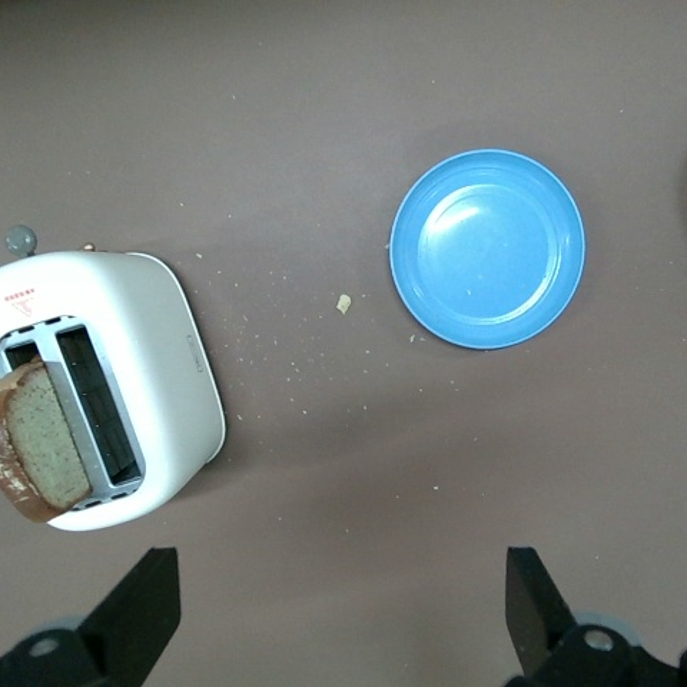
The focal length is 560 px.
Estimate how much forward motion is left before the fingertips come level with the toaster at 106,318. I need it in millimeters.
Approximately 263mm.
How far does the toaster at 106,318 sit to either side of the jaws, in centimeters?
19.9cm left.
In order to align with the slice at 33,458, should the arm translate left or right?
Left.
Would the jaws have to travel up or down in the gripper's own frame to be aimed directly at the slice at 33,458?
Down.
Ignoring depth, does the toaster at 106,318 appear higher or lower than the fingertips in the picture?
Higher.
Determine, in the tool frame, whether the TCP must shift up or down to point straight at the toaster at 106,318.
Up.
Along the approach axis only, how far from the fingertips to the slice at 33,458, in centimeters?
Approximately 21.1cm.
